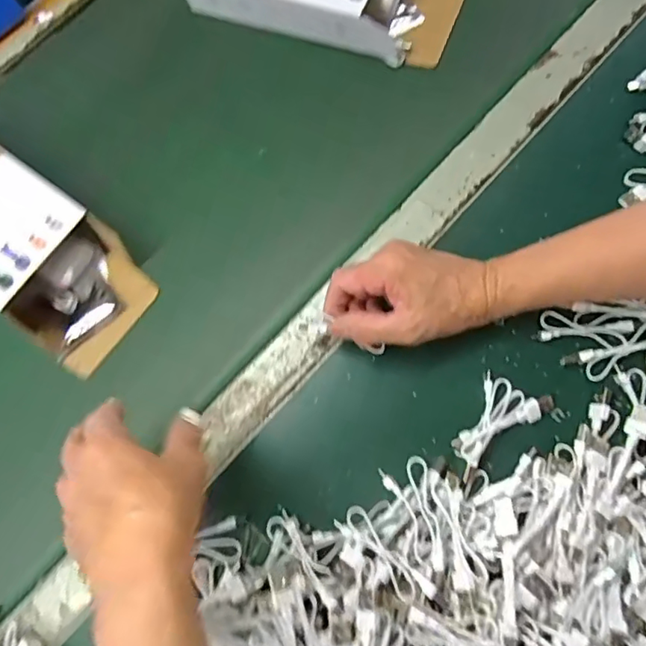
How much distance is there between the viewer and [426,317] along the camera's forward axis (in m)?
0.37

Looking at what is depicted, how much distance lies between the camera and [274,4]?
475 mm

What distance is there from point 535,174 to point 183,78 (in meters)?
0.37

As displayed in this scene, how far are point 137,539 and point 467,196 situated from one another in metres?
0.34

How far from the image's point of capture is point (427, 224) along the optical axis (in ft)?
1.45

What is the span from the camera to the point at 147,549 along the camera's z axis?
0.823ft

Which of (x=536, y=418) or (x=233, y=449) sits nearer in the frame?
(x=536, y=418)

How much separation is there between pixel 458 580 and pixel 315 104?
17.86 inches

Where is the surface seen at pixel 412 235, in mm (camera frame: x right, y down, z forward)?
(75, -73, 443)

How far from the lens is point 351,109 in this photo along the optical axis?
55.8 centimetres

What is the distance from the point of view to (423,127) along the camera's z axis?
0.55 metres

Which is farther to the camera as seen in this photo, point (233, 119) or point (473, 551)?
point (233, 119)

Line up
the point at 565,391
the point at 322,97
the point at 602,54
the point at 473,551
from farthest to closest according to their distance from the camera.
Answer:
1. the point at 322,97
2. the point at 602,54
3. the point at 565,391
4. the point at 473,551

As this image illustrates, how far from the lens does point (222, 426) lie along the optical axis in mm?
426

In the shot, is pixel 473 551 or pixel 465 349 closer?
pixel 473 551

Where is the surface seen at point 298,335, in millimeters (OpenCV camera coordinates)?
(-19, 9, 435)

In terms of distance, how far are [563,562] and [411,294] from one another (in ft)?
0.64

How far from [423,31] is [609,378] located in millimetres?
341

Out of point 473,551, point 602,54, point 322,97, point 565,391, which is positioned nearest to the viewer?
point 473,551

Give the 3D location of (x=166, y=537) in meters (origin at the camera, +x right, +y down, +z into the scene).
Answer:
(-0.071, 0.098, 0.259)

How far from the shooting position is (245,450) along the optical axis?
421 millimetres

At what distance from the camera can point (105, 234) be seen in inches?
17.88

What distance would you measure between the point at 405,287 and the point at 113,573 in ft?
0.76
